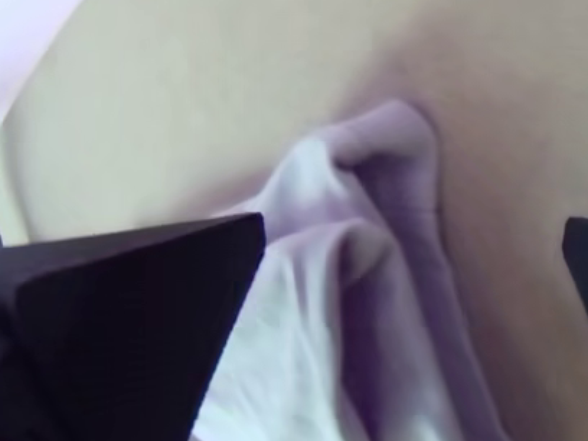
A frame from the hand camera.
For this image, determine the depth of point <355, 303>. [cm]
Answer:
about 13.0 cm
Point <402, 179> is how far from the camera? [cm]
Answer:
about 13.6 cm
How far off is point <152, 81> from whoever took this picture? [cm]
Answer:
about 23.4 cm
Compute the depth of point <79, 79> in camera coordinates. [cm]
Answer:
about 31.0 cm
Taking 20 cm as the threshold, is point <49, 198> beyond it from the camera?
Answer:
yes
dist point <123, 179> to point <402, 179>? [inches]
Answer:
about 8.0 in
